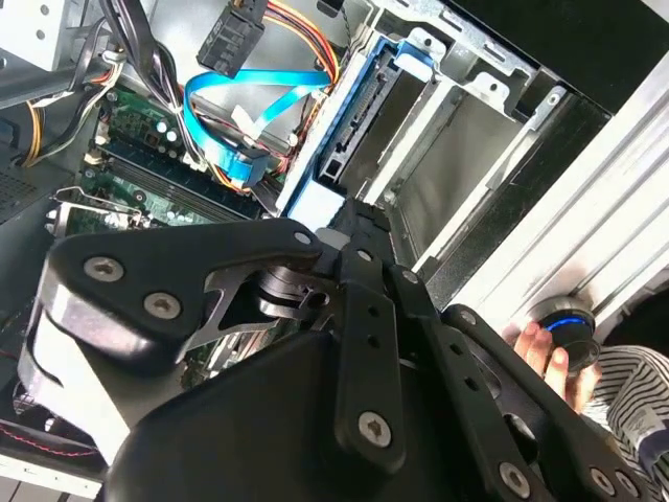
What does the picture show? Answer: A black gripper is over the inside of an open desktop computer, with a person's hand nearby.
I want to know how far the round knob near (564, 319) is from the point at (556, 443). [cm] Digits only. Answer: 38.6
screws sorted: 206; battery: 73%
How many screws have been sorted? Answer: 206 screws have been sorted.
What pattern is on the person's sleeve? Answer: Black and white stripes
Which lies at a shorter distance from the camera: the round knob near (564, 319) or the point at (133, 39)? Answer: point at (133, 39)
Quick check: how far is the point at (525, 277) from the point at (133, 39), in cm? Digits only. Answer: 39.6
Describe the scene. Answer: A black robotic gripper reaches into an open computer case with a green circuit board, bundled wires, a bright blue cable and metal drive bays. To the right, a person in a striped sleeve rests a hand on a dark round device with a glowing blue light, beside a silver metal rail.
